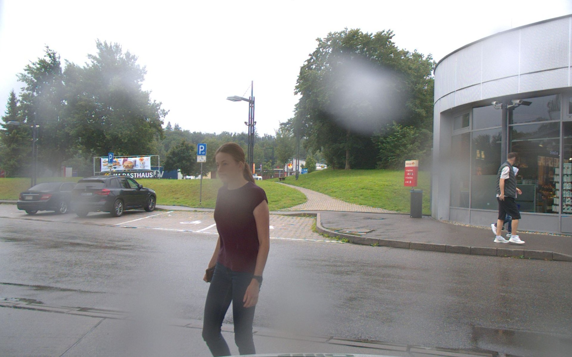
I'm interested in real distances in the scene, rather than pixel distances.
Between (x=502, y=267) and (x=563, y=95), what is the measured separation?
6489mm

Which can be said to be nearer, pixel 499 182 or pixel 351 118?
pixel 499 182

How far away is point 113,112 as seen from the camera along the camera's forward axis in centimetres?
5084

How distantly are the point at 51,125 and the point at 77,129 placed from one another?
3.29 metres

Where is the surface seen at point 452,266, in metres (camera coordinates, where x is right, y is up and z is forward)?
(2.91, -1.56, 8.65)

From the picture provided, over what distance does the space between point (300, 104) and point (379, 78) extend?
778cm

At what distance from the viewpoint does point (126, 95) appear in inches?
2014

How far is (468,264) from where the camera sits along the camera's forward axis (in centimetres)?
887

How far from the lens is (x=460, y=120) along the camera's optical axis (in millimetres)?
16891

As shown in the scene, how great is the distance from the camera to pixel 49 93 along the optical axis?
2078 inches

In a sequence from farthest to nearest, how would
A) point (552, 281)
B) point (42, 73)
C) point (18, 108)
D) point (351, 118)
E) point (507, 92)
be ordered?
1. point (42, 73)
2. point (18, 108)
3. point (351, 118)
4. point (507, 92)
5. point (552, 281)

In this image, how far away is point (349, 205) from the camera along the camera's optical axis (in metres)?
22.5

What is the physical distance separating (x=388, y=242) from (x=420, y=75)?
35366mm

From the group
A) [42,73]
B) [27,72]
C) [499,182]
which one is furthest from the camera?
[27,72]

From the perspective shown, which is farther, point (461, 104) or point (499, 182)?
point (461, 104)

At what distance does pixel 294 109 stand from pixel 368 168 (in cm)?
1056

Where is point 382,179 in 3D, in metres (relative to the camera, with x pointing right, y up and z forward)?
(6.06, -0.27, 31.86)

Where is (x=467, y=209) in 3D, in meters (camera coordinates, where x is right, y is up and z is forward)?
(5.75, -1.06, 15.63)

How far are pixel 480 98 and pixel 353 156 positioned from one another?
31.2 metres

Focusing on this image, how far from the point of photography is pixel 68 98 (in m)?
50.4

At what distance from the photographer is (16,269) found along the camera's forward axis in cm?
815

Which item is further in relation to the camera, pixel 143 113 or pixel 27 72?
pixel 27 72

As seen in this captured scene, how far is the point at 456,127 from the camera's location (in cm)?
1688
